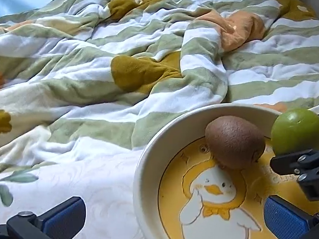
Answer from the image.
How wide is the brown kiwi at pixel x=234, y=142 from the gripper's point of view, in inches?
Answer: Approx. 2.1 in
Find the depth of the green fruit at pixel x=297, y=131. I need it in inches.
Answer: Approx. 8.7 in
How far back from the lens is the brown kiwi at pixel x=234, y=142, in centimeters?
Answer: Approx. 25.1 cm
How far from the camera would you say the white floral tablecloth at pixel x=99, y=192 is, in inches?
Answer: Approx. 10.5 in
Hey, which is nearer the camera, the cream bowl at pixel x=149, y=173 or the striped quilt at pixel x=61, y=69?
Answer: The cream bowl
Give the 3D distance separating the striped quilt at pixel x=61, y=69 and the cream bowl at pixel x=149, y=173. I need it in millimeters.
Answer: Approx. 531 mm
